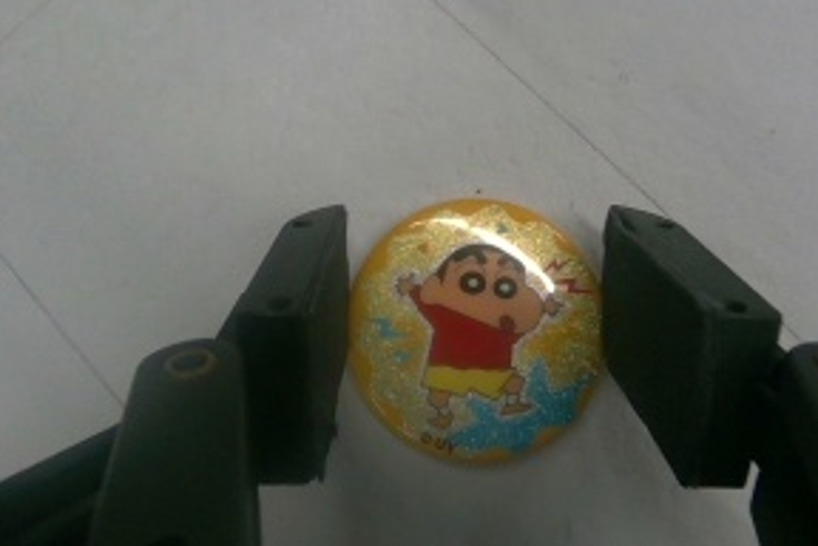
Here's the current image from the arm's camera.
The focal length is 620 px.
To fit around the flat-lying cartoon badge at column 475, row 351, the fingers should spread 1.4 in.
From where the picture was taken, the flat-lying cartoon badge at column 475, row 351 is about 3.3 in away.
